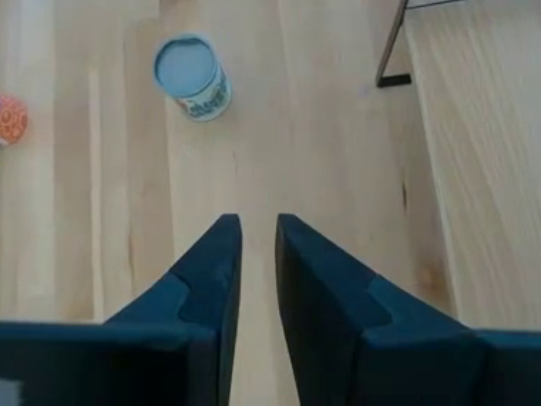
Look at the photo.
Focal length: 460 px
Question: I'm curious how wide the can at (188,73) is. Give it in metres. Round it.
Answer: 0.06

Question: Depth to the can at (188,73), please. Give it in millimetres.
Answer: 447

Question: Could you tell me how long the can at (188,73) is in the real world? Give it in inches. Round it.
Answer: 4

